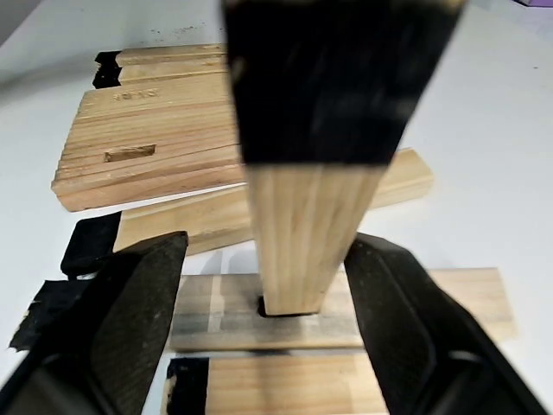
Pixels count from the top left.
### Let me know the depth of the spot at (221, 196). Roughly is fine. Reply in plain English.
The depth of the spot at (221, 196) is 17 centimetres.

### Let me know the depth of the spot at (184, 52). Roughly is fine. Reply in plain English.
The depth of the spot at (184, 52) is 30 centimetres.

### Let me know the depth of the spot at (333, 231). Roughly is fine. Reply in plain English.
The depth of the spot at (333, 231) is 7 centimetres.

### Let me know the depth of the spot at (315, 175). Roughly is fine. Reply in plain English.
The depth of the spot at (315, 175) is 5 centimetres.

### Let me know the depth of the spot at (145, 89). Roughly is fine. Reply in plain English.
The depth of the spot at (145, 89) is 25 centimetres.

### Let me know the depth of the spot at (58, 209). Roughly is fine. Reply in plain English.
The depth of the spot at (58, 209) is 19 centimetres.

